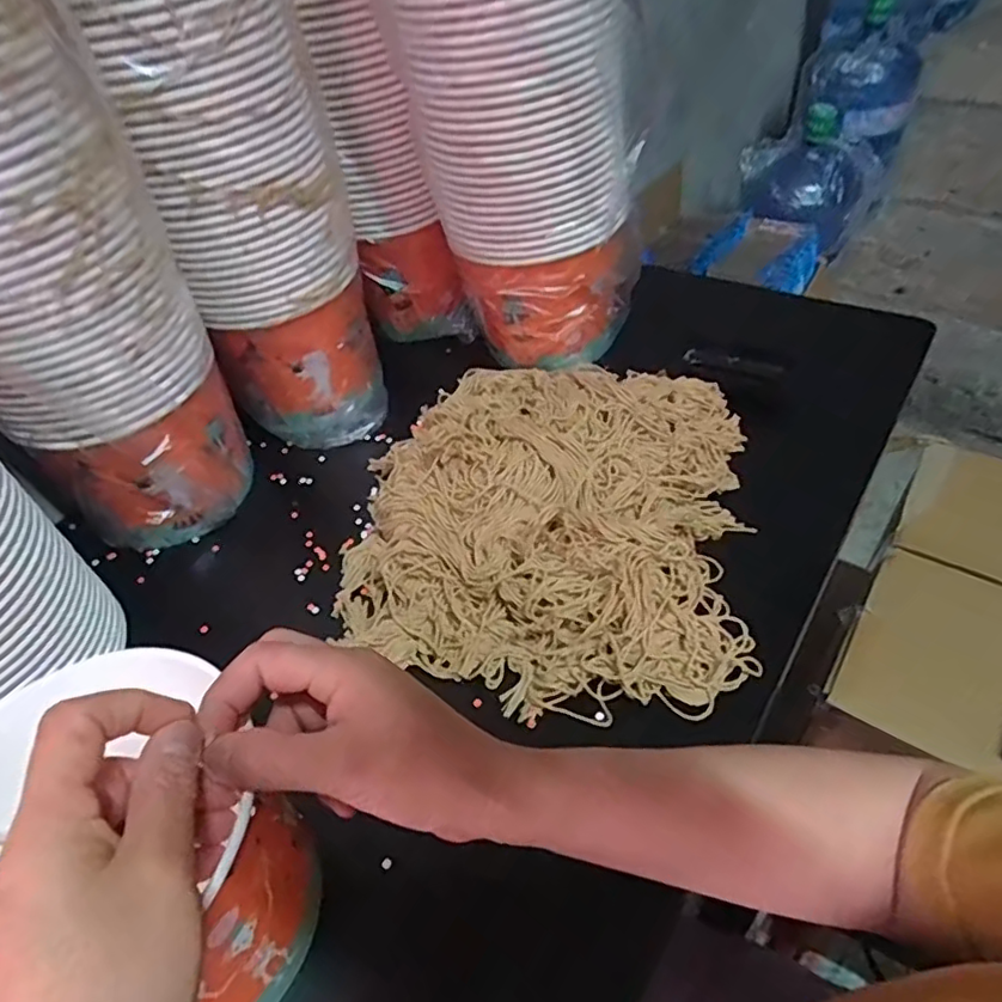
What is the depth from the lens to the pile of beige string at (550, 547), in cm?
50.9
